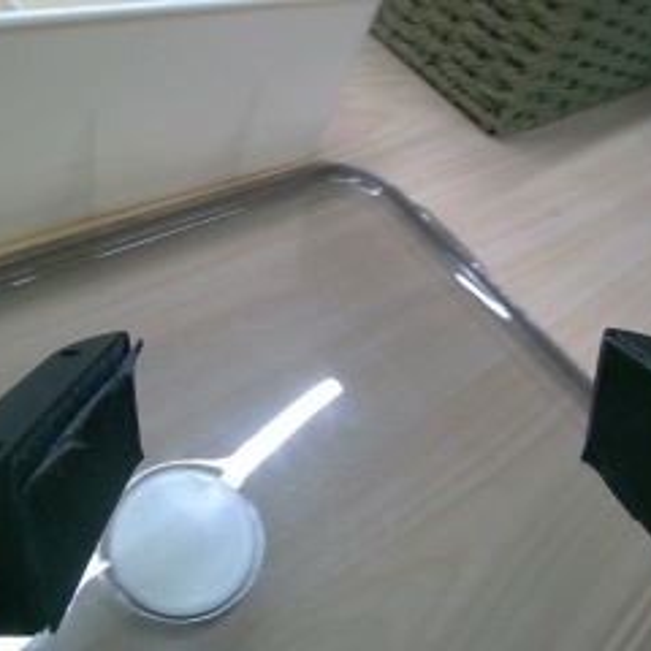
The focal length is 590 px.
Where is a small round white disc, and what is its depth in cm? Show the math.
Pixel: (185, 535)
Opposite edges: (128, 598), (234, 492)
Size in pixels = sqrt((234 - 128)**2 + (598 - 492)**2) = 150 px
True size ~ 3.4 cm
Depth = focal length * true size / size in pixels = 590 * 3.4 / 150 = 13.4 cm
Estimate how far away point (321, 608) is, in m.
0.146
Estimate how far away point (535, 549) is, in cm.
17.1
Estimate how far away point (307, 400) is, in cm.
18.1
